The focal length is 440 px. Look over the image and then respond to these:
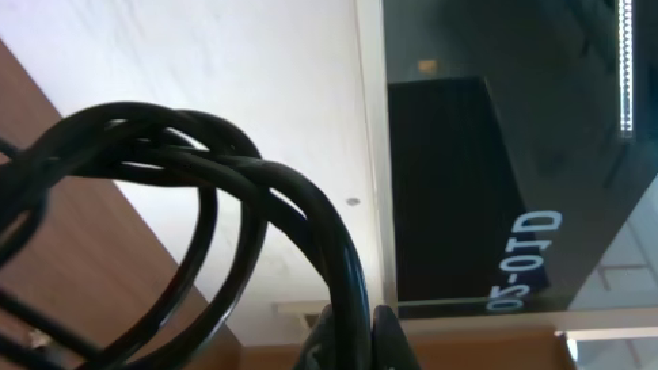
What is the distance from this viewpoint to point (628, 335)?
1.027 metres

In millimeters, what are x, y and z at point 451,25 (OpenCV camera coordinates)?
(133, -174, 463)

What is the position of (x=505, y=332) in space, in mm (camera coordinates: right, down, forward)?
(431, 361, 1048)

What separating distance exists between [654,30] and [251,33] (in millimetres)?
448

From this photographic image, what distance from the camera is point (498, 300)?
102.2 cm

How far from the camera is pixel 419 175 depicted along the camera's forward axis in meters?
0.673

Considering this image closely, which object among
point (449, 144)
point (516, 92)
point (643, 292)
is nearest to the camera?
point (516, 92)

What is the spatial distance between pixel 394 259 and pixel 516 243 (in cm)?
23.8

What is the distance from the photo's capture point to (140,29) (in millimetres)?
455

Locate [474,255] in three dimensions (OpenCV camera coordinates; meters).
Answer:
(0.291, 0.141, 0.861)

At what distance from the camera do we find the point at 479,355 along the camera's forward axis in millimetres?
1024

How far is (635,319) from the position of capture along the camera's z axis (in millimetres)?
1018

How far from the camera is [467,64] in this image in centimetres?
50.5

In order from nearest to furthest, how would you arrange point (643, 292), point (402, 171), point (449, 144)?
point (449, 144)
point (402, 171)
point (643, 292)

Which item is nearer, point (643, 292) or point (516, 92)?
point (516, 92)

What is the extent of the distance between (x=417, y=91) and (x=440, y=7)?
117mm

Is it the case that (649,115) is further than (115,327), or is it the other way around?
(115,327)

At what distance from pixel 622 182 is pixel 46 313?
0.812 m

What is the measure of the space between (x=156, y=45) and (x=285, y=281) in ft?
1.723

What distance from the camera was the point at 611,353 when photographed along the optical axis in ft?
4.730

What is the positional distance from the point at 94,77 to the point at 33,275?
0.730ft

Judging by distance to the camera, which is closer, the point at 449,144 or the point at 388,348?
the point at 388,348

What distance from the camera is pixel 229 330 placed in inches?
41.61
